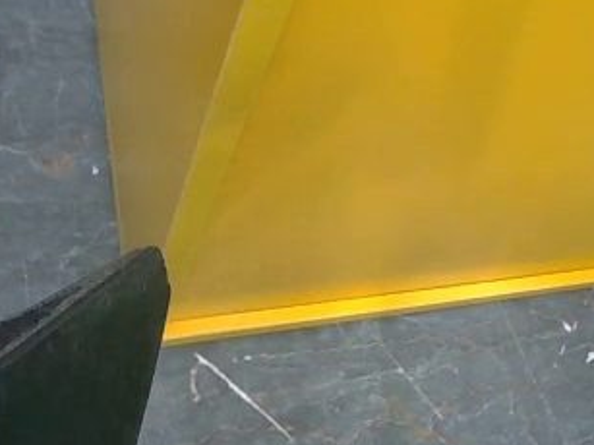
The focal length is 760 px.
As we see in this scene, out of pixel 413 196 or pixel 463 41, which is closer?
pixel 463 41

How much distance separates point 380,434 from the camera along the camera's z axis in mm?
423

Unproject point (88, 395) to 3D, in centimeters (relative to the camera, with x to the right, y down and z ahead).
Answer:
(-3.0, 2.5, 11.7)

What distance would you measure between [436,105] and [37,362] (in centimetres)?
18.5

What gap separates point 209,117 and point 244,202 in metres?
0.07

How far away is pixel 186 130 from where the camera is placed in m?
0.25

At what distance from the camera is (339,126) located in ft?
0.84

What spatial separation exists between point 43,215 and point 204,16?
0.790 ft

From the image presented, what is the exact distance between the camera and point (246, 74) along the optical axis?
20.9cm

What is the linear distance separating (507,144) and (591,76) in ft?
0.16

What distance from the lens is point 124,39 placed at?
377 mm

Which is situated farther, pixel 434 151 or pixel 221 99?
pixel 434 151

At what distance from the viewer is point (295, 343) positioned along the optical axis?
434mm

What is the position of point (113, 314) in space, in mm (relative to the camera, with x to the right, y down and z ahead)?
(-29, 14, 127)

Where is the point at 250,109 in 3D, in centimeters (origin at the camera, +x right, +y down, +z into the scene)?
(-1.4, -3.4, 22.9)

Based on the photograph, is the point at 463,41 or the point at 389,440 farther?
the point at 389,440

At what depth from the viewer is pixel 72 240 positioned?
427 mm

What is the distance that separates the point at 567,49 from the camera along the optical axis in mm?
242

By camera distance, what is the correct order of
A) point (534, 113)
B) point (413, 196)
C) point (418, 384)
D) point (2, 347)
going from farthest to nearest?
point (418, 384) → point (413, 196) → point (534, 113) → point (2, 347)

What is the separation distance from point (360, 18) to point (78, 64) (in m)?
0.32

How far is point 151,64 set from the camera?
309 mm

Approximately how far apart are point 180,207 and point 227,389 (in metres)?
0.17

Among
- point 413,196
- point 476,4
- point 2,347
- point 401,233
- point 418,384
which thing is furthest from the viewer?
point 418,384
